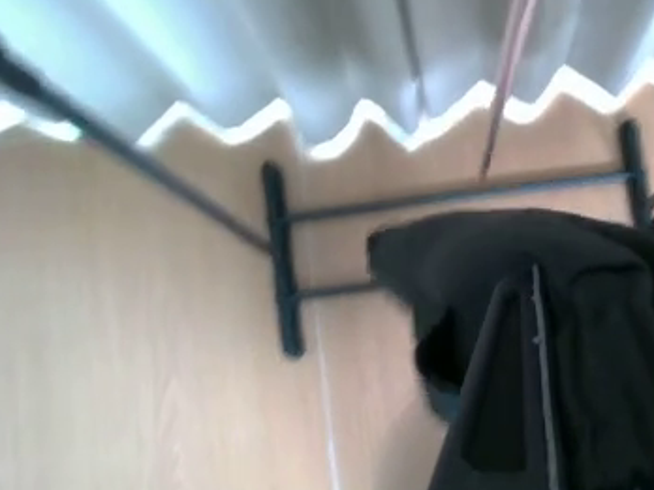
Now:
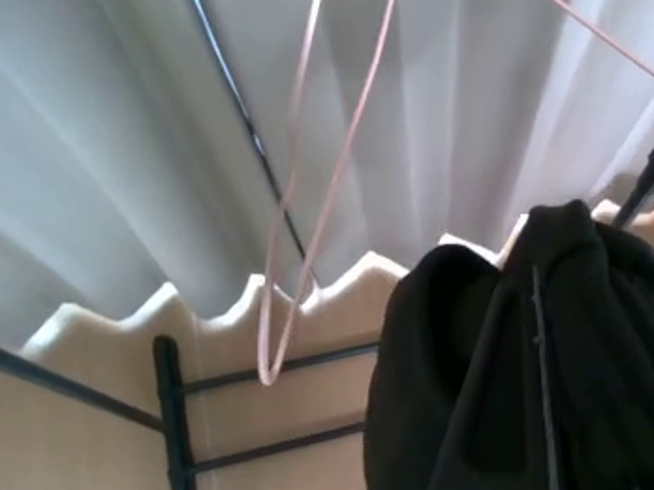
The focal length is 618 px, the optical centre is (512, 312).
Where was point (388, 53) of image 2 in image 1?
out of view
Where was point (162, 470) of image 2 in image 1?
[270, 294]
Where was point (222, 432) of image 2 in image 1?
[326, 264]
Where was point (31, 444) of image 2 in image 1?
[150, 256]
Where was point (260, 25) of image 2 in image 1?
out of view
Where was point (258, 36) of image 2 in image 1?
out of view
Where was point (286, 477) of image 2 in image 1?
[385, 314]
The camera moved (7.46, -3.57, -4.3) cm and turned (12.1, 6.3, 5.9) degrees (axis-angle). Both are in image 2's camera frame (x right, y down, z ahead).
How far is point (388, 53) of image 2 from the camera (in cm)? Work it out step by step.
Match in image 1: out of view, so can't triangulate
Estimated depth ≈ 76.2 cm
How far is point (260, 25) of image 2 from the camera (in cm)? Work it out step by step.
Match in image 1: out of view, so can't triangulate
Estimated depth ≈ 66.5 cm
